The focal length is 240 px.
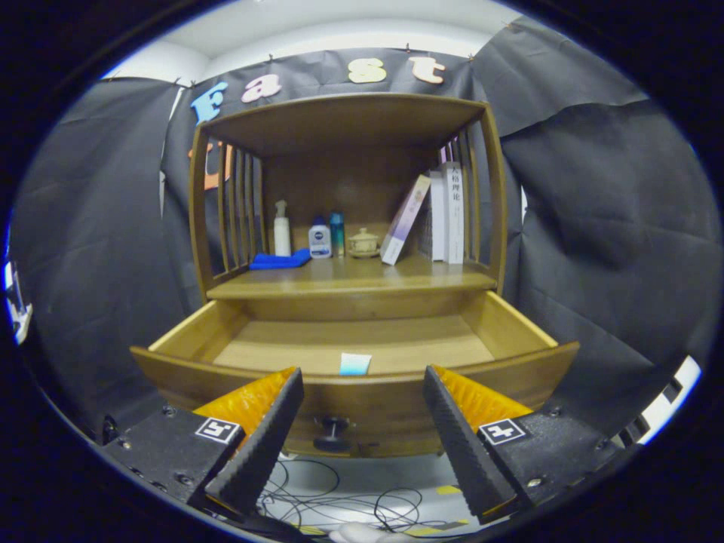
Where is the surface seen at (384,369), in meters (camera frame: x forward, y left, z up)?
(0.324, -0.031, -0.163)

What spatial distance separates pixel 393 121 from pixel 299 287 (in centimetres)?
44.3

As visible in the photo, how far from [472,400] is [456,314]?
0.41m

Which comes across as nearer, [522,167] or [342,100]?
[342,100]

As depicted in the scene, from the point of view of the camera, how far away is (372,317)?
1.579 feet

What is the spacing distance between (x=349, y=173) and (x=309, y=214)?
0.18 m

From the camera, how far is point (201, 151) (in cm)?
33.3

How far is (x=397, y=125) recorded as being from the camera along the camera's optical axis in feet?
1.49

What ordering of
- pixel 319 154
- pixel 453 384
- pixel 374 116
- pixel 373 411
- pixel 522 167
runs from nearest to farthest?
pixel 453 384
pixel 373 411
pixel 374 116
pixel 319 154
pixel 522 167

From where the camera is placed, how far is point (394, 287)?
0.39m

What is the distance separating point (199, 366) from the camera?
6.70 inches

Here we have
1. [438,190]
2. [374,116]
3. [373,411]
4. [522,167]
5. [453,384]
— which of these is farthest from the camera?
[522,167]

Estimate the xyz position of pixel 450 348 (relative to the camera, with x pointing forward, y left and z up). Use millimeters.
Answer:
(362, -145, -144)

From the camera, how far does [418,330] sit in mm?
430

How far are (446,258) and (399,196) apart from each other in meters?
0.27

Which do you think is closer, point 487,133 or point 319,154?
point 487,133

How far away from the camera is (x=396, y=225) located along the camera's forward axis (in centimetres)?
55.3

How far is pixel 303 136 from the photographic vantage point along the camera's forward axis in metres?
0.49

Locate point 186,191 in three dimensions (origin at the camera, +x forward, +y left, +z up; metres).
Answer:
(0.900, 0.871, 0.455)

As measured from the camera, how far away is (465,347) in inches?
14.08

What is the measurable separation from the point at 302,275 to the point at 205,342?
252 millimetres

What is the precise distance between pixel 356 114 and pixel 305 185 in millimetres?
337

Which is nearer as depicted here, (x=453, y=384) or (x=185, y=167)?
(x=453, y=384)
